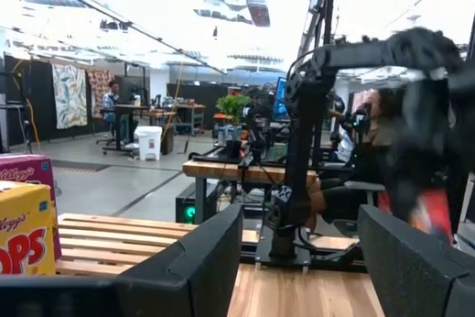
Question: Assuming the camera doesn't move, which way should the magenta Raisin Bran cereal box seen at column 26, row 169 be pushed sideways so it sits in the horizontal centre of the image?
(A) left
(B) right
Answer: B

Question: Judging by the picture, is the yellow box seen at column 17, row 209 right of the gripper or left of it?
(A) left
(B) right
Answer: A

Question: To reach where the magenta Raisin Bran cereal box seen at column 26, row 169 sits, must the yellow box seen at column 17, row 209 move closer to the camera or farther from the camera?
(A) farther
(B) closer
Answer: A

